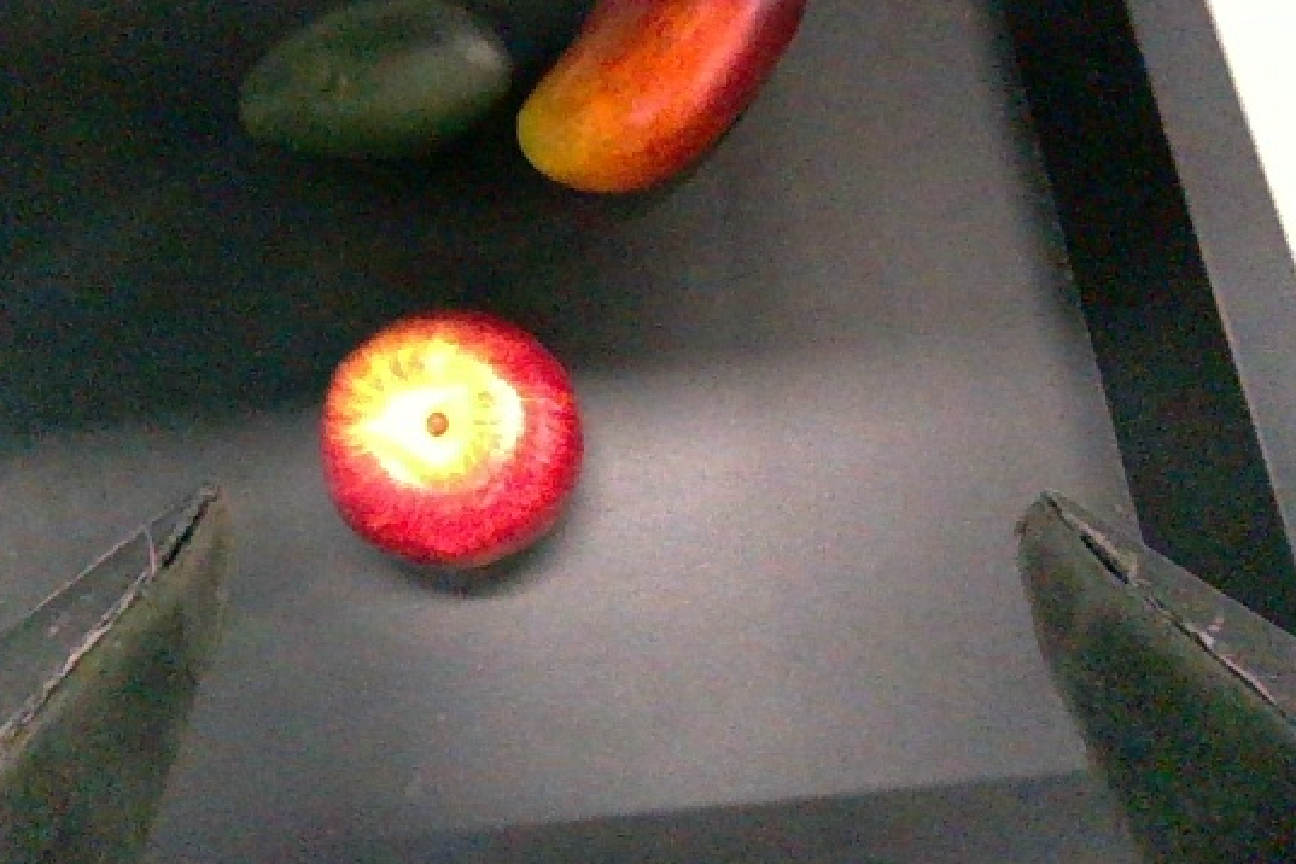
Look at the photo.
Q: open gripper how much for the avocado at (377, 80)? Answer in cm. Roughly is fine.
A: ~5 centimeters
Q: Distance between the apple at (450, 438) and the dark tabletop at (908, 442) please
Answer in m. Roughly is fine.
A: ~0.17 meters
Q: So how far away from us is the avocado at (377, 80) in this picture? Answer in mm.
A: ~332 millimeters
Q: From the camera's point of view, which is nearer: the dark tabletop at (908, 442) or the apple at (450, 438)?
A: the apple
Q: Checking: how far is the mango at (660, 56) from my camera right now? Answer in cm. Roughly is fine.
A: ~33 centimeters
